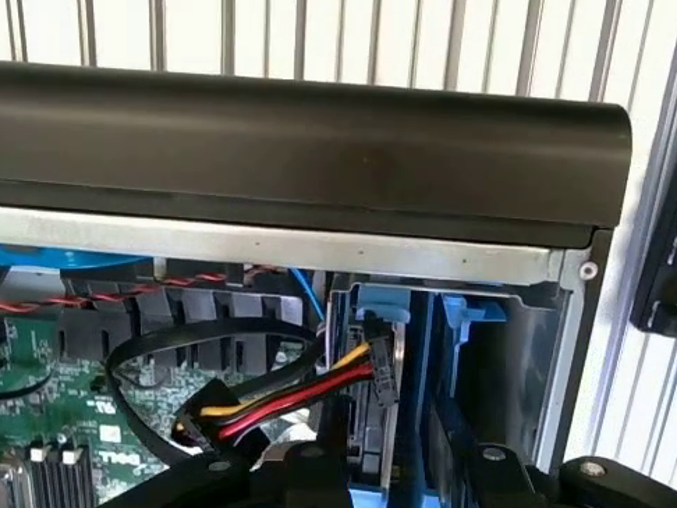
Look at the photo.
<question>The point at (425, 254) or the point at (594, 487), farther from camera?</question>
<answer>the point at (425, 254)</answer>
<question>Distance of the point at (387, 454) from the lens?</question>
<answer>about 18.9 centimeters</answer>
<question>Tell me how far into the scene the point at (3, 421) sits, measured from the camera.</question>
<answer>about 35.5 centimeters</answer>
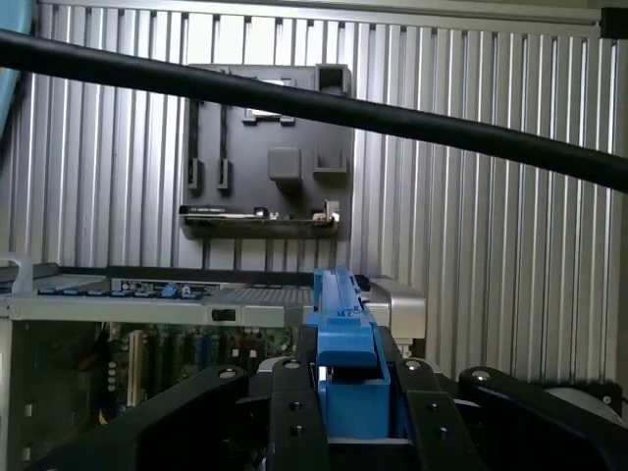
<question>The point at (134, 169) or the disk at (344, 342), farther from camera?</question>
<answer>the point at (134, 169)</answer>
<question>Distance of the point at (559, 387) from the lens?</question>
<answer>about 49.7 centimeters</answer>
<question>Tell me how far into the scene the point at (570, 358) sits, measured from the camera.</question>
<answer>about 49.8 centimeters</answer>
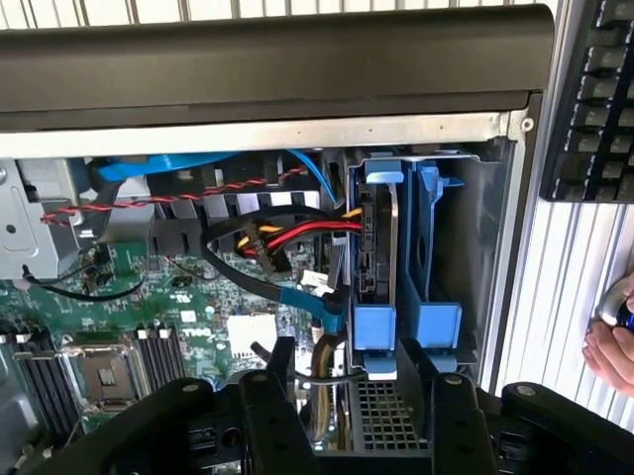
<question>The disk at (379, 247) or the point at (574, 98), farther from camera?</question>
<answer>the point at (574, 98)</answer>
<question>Distance of the keyboard at (594, 99) from the lens?</question>
<answer>about 27.6 centimeters</answer>
<question>Tell me how far into the scene the point at (385, 170) sits, measured from the camera.</question>
<answer>about 16.8 centimeters</answer>
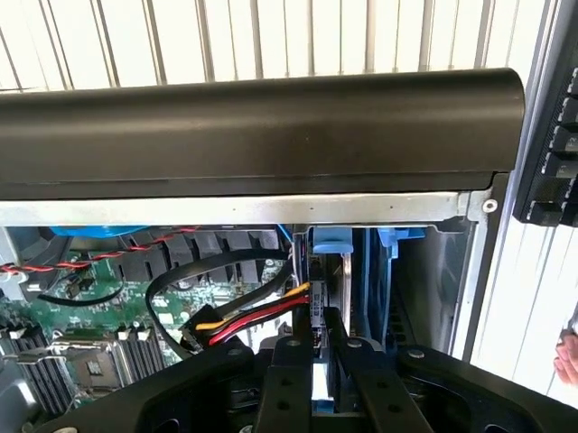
<question>The computer case at (270, 126) or the blue-framed drive bays at (383, 279), farther from camera?</question>
<answer>the blue-framed drive bays</answer>
<question>Distance of the disk at (318, 297) from the lens?</question>
<answer>about 15.3 centimeters</answer>
<question>Tell me how far into the scene the point at (376, 385) sits, measured from the camera.</question>
<answer>about 8.2 centimeters</answer>
